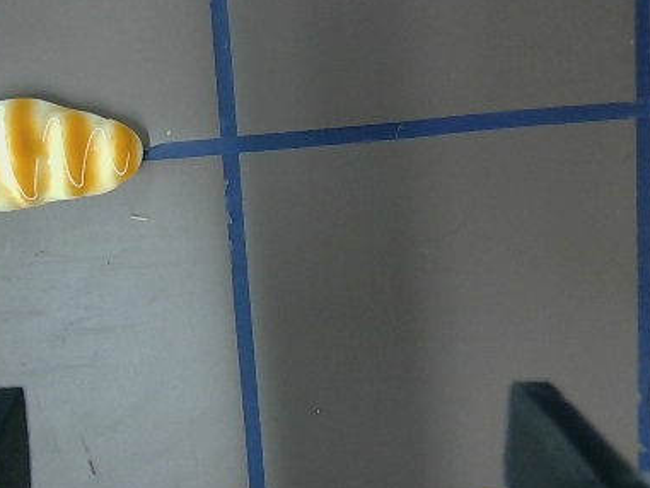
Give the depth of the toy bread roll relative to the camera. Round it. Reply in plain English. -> The toy bread roll appears at a camera distance of 44cm.
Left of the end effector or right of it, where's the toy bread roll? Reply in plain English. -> With the gripper as reference, the toy bread roll sits to the left.
